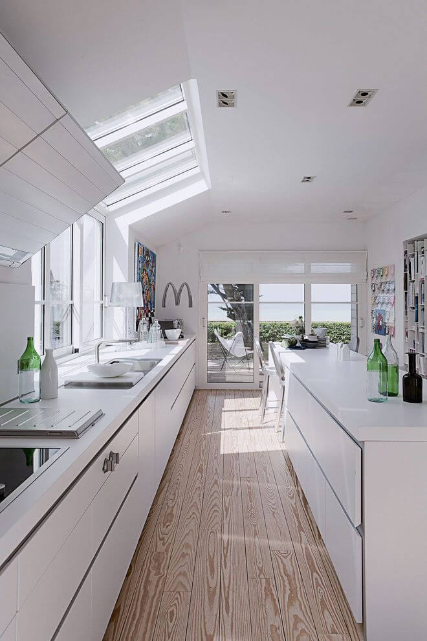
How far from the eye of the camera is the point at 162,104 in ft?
11.0

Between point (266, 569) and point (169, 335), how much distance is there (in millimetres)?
3565

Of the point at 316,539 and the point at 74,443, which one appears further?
the point at 316,539

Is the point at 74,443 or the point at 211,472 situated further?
the point at 211,472

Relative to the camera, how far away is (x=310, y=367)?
10.4ft

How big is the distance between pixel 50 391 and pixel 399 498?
1531 mm

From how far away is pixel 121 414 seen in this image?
186 cm

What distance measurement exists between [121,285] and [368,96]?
2.48 m

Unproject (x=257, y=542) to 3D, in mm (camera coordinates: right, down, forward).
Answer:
(241, 1203, 2445)

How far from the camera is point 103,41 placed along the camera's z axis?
1.94 metres

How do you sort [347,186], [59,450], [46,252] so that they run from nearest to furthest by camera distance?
1. [59,450]
2. [46,252]
3. [347,186]

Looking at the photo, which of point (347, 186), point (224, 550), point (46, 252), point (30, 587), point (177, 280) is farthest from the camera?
point (177, 280)

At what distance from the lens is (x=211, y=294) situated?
271 inches

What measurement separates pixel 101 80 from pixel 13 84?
3.47 ft

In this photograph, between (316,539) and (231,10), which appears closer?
(231,10)

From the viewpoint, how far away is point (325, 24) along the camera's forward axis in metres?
2.09

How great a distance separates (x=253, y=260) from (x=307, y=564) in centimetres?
505

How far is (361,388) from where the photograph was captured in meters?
2.33

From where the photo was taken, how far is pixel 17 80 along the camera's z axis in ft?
4.28

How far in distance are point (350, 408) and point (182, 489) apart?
1.67 m

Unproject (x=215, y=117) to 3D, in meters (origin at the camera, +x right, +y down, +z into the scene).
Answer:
(0.02, -1.43, 3.18)

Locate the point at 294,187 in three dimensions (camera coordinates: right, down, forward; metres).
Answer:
(0.90, -1.47, 4.99)

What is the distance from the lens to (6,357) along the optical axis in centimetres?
209
